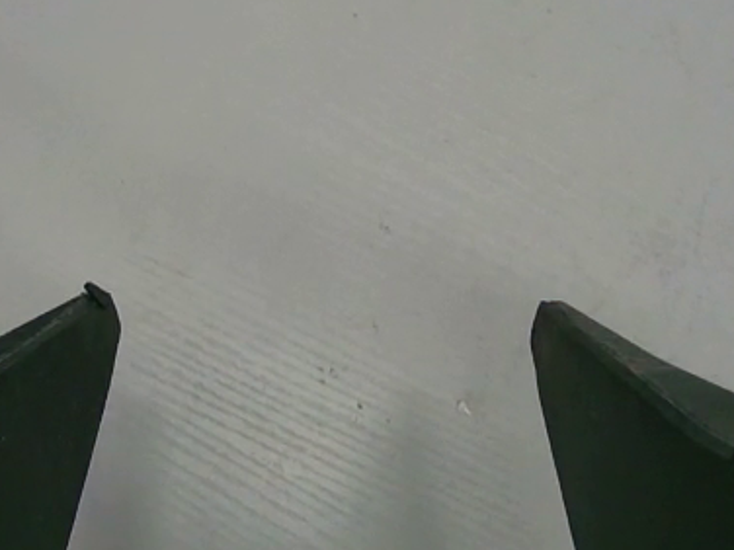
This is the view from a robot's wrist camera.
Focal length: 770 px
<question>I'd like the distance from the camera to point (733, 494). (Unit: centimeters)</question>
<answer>7.4</answer>
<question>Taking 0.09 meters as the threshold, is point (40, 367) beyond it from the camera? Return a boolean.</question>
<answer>true</answer>
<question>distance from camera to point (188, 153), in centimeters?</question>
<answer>22.3</answer>
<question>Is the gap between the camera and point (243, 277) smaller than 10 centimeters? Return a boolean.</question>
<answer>false</answer>
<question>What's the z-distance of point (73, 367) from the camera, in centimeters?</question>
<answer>12.8</answer>
